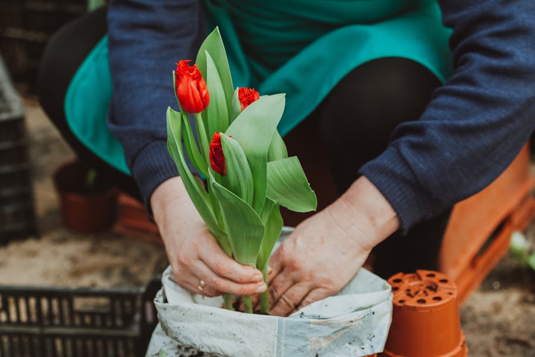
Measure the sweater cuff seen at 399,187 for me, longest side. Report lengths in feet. 0.3
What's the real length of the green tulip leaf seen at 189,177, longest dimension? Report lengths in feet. 0.6
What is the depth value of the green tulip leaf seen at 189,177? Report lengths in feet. 3.7
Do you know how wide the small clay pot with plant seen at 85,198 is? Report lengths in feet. 0.4
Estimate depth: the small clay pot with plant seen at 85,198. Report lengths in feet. 6.9
